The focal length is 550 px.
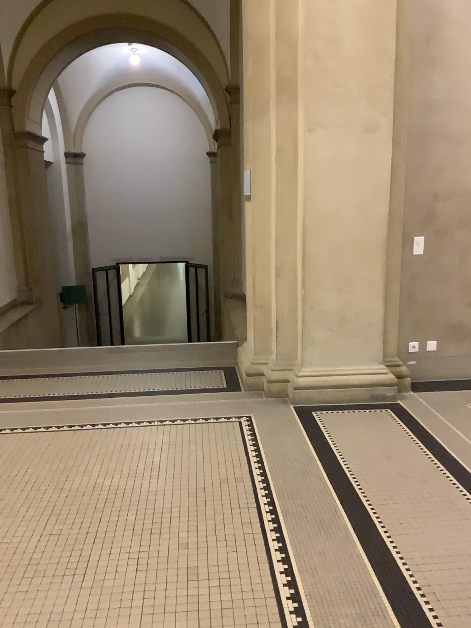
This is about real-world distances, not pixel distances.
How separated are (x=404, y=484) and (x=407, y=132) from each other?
8.96ft

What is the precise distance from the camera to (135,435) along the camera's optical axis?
3.78 m

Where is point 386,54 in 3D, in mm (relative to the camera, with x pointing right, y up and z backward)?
(1073, 1840, -3903)

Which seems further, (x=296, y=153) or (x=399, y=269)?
(x=399, y=269)

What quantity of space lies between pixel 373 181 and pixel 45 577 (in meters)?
3.27

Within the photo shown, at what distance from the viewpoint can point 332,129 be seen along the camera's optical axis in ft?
12.9

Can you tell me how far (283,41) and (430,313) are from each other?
8.12 ft

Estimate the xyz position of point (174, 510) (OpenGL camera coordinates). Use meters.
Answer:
(-0.32, -1.01, -2.85)

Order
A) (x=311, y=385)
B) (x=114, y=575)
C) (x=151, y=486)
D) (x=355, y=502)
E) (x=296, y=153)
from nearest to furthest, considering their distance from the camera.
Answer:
(x=114, y=575) < (x=355, y=502) < (x=151, y=486) < (x=296, y=153) < (x=311, y=385)

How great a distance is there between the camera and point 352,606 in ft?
7.11

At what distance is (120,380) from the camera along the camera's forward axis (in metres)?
4.74

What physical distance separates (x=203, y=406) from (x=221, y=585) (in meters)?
2.03

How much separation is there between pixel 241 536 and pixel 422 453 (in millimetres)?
1389

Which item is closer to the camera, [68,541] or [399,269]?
[68,541]

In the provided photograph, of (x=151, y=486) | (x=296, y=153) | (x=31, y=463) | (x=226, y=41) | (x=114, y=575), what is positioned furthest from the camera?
(x=226, y=41)

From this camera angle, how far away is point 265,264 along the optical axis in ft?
14.5

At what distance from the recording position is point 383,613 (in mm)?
2127

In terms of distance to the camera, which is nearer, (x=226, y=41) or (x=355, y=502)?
(x=355, y=502)

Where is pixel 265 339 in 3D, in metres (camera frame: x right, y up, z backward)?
(0.24, -0.21, -4.57)

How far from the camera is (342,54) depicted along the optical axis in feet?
12.6

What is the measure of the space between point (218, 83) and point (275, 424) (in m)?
3.00

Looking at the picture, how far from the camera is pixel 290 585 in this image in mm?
2281

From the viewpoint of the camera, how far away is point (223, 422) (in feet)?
13.1
